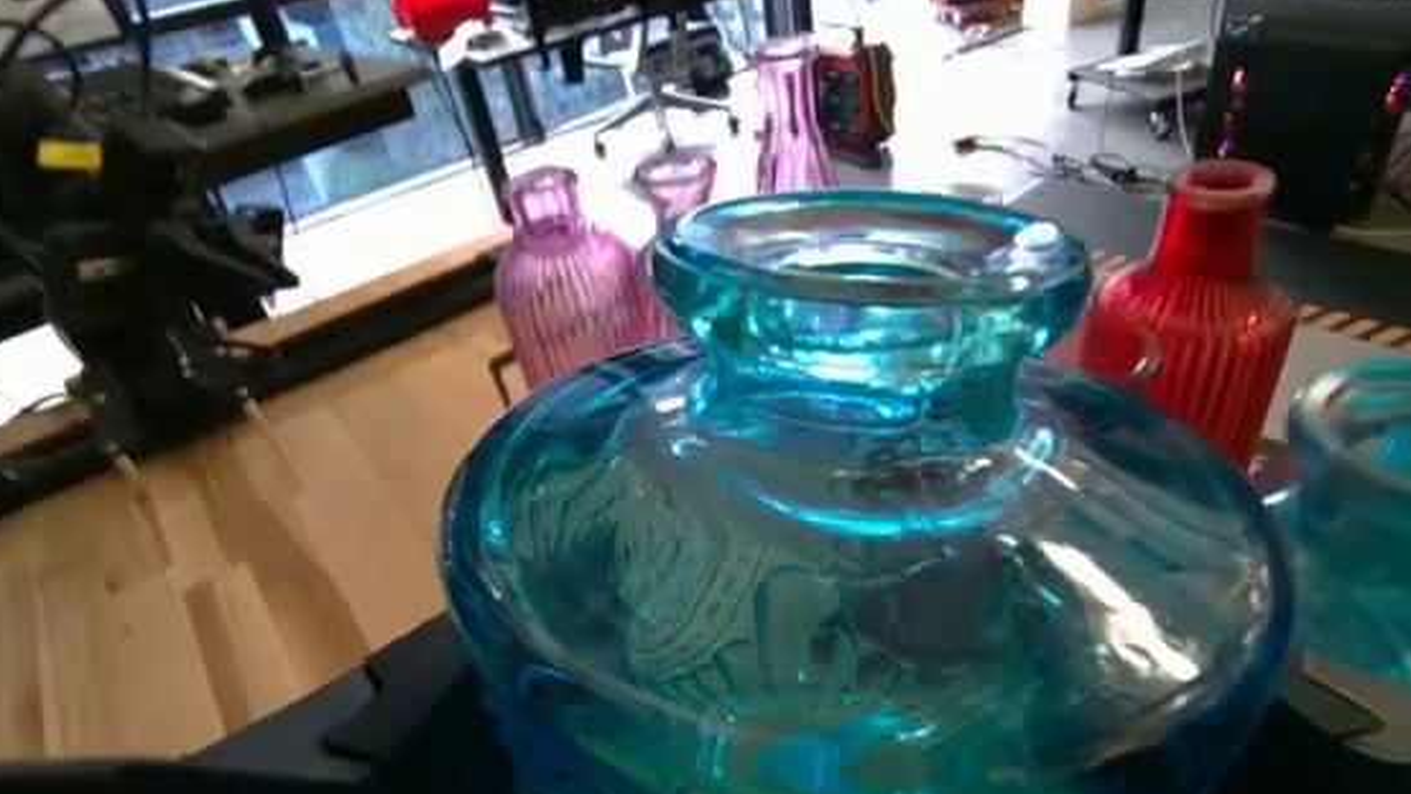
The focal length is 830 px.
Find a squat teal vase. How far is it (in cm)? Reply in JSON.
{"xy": [866, 580], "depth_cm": 6.5}
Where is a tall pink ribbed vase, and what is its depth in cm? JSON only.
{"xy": [567, 271], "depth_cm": 32.7}
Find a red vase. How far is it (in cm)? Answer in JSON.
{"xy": [1190, 294], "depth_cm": 24.6}
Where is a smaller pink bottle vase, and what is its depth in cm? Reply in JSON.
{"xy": [674, 177], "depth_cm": 36.1}
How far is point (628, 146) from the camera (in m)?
3.686
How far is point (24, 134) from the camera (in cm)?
53.1
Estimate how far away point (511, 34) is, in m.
2.416
